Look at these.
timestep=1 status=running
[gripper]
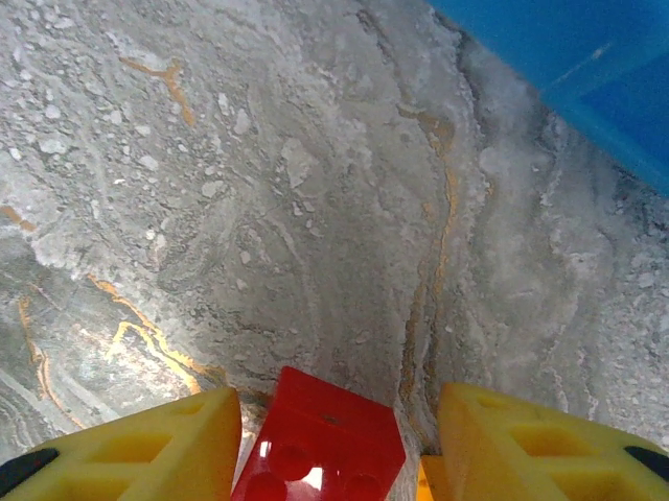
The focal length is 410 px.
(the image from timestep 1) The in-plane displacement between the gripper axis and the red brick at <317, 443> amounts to 0.5cm to the left and 0.1cm down.
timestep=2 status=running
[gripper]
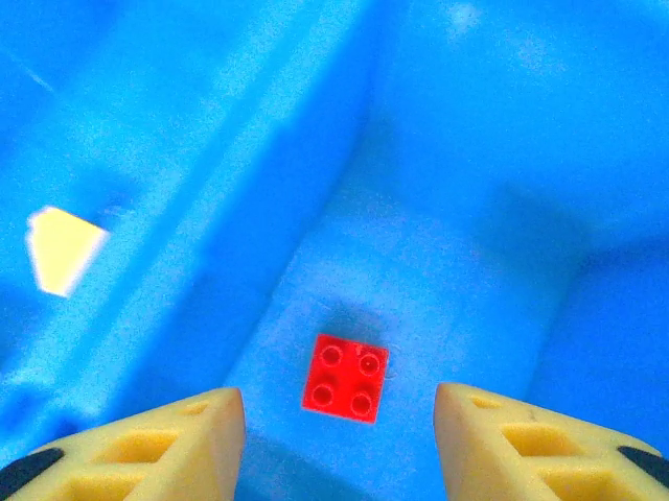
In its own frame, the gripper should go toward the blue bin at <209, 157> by 3.0cm to the left and 5.2cm up.
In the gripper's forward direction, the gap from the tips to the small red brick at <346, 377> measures 6.4cm.
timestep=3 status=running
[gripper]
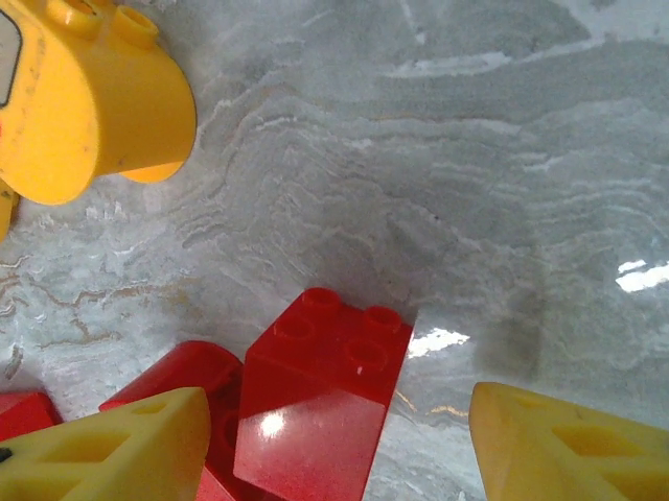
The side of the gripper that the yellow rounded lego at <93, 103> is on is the left.
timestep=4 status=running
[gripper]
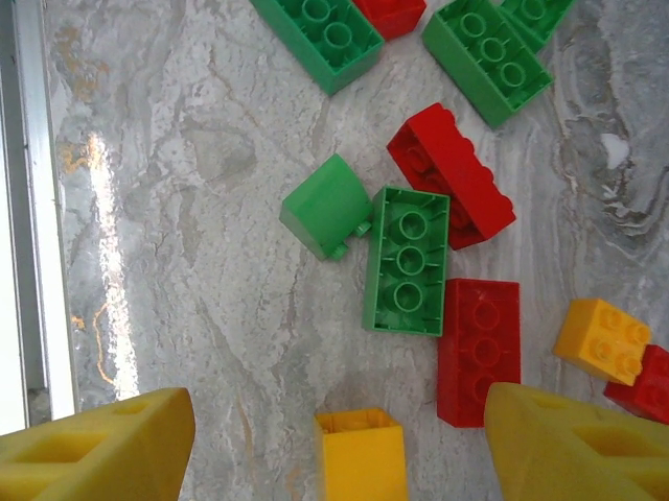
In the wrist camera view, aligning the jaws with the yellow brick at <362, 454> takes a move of 0.9cm to the right and 6.4cm down.
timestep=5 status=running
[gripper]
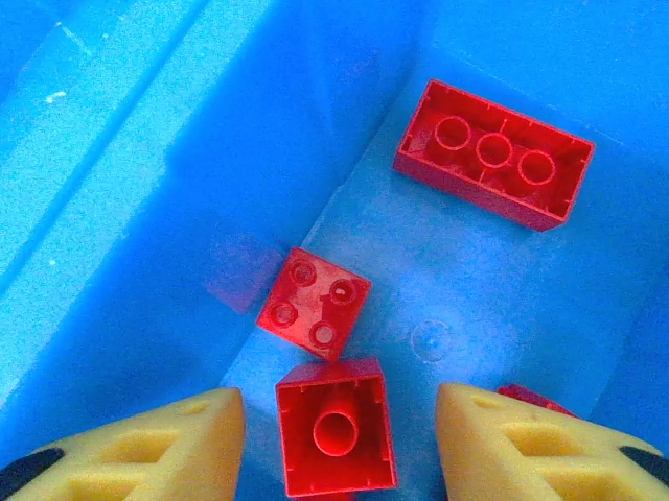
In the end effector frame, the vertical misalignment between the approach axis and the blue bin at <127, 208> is 5.2cm up.
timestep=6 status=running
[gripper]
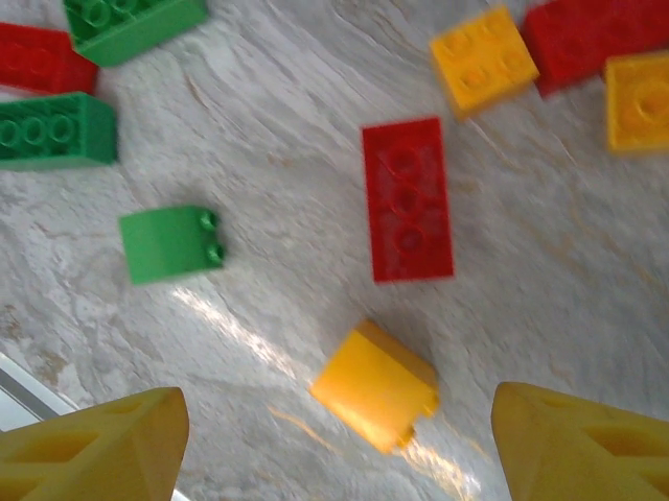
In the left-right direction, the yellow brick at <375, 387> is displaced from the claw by 1.4cm to the right.
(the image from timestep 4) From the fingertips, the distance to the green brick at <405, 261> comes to 10.3cm.
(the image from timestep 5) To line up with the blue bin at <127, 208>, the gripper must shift left.
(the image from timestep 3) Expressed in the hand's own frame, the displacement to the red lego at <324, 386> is 0.3cm to the left, 1.2cm up and 0.7cm back.
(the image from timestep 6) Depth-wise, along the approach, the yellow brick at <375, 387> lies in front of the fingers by 4.7cm.
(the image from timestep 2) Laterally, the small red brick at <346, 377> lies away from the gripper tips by 0.4cm to the right.
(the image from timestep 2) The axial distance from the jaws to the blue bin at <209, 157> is 2.3cm.
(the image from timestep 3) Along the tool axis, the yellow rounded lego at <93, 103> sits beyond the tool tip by 1.4cm.
